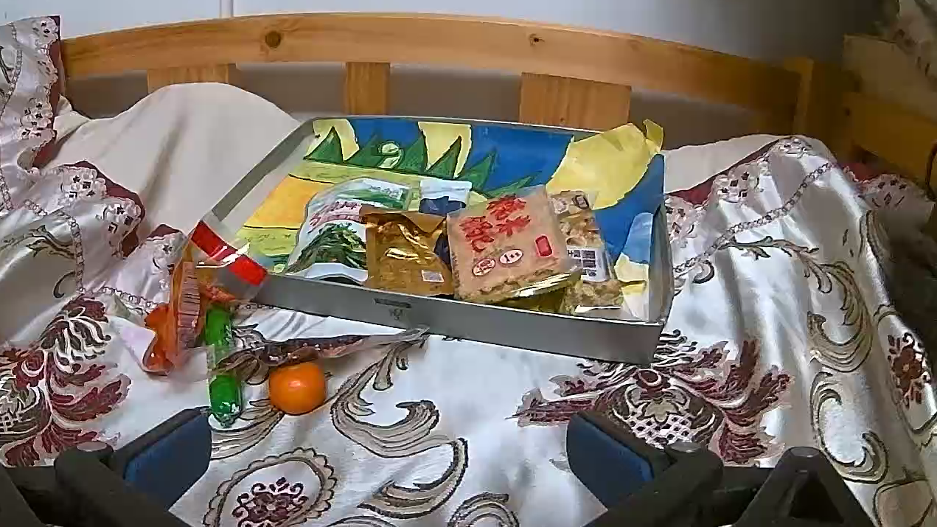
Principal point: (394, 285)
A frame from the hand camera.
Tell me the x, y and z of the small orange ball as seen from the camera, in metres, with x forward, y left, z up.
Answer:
(0.301, 0.053, -0.059)
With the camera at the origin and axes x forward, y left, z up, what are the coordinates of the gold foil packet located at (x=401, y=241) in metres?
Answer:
(0.392, -0.008, 0.029)
